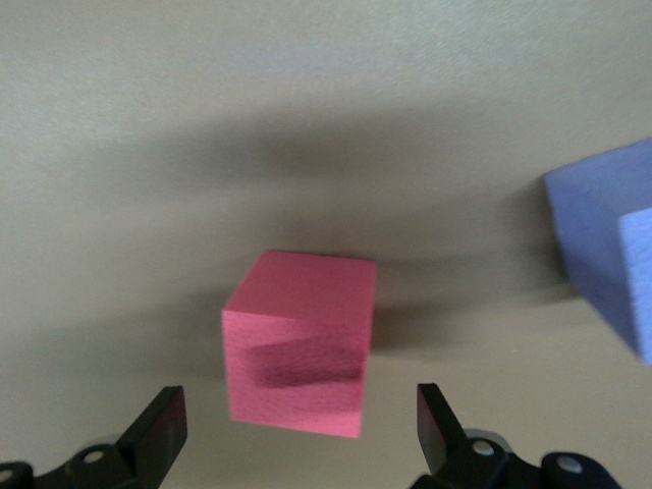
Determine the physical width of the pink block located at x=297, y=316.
6 centimetres

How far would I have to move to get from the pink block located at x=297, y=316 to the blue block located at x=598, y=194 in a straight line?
11 centimetres

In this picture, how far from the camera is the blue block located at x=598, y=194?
13 centimetres

